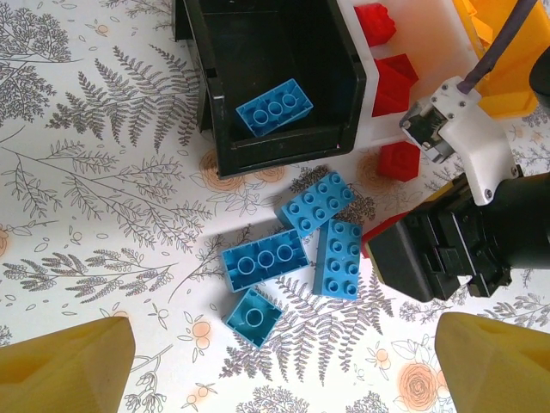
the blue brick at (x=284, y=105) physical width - 3.0 centimetres.
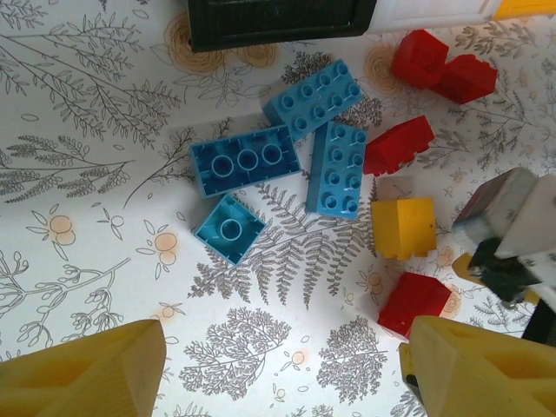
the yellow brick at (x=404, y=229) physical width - 4.2 centimetres.
